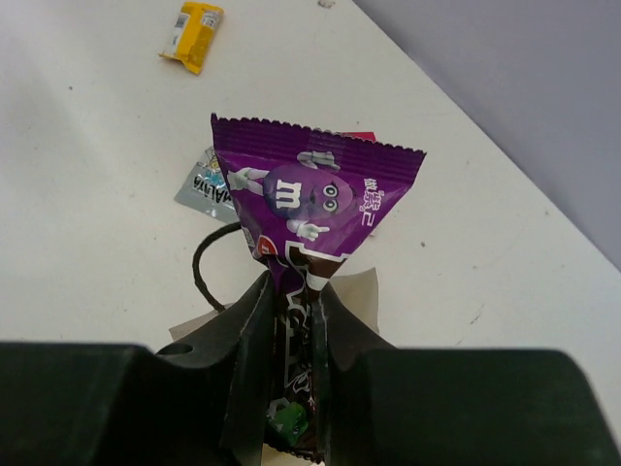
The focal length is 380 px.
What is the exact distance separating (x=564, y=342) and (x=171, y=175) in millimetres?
542

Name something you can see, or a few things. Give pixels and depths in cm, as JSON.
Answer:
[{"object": "small shiny purple wrapped packet", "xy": [311, 199], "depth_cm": 11.4}]

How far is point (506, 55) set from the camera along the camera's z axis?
0.518 m

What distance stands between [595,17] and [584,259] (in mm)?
302

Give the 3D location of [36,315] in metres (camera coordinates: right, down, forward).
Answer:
(-0.293, 0.081, 0.401)

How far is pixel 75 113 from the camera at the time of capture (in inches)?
20.08

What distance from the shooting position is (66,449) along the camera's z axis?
0.029 m

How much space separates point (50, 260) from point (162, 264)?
123 millimetres

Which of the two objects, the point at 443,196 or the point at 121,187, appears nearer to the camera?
the point at 121,187

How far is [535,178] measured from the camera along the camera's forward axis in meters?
0.573

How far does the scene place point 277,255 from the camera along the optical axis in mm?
116

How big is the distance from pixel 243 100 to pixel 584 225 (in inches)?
20.84

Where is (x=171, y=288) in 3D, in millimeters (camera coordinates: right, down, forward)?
(-159, 57, 432)

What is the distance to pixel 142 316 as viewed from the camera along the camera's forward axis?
0.415 m

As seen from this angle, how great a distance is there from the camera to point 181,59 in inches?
21.68

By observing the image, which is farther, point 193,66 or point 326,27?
point 326,27

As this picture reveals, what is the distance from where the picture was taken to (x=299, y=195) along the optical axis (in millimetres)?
114

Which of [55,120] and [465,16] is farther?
[465,16]
